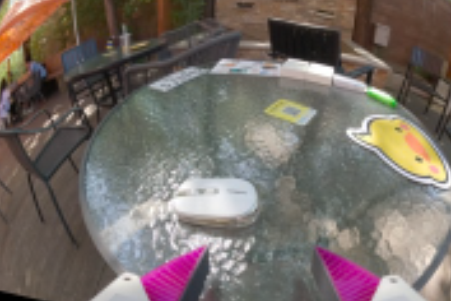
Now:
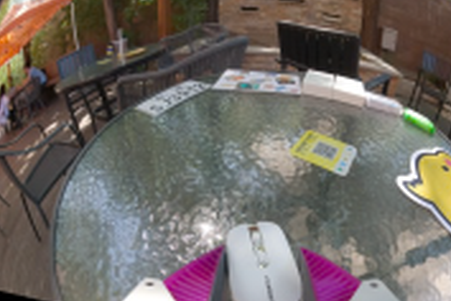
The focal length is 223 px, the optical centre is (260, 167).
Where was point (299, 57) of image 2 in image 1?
[287, 50]
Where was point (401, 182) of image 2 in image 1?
[350, 132]
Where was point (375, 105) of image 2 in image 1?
[342, 85]
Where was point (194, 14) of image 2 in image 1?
[192, 10]
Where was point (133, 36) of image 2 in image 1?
[133, 32]
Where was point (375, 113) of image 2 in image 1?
[342, 91]
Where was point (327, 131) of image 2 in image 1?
[295, 100]
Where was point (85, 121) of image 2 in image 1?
[86, 112]
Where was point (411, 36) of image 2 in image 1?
[404, 33]
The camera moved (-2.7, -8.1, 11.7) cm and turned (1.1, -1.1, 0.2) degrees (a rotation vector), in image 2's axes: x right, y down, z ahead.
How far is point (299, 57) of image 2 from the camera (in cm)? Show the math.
Same point in image 1: (287, 50)
Lens distortion: too large to triangulate
Estimated depth ≈ 103.4 cm
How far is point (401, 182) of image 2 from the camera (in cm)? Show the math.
Same point in image 1: (350, 132)
Lens distortion: too large to triangulate
Estimated depth ≈ 27.9 cm
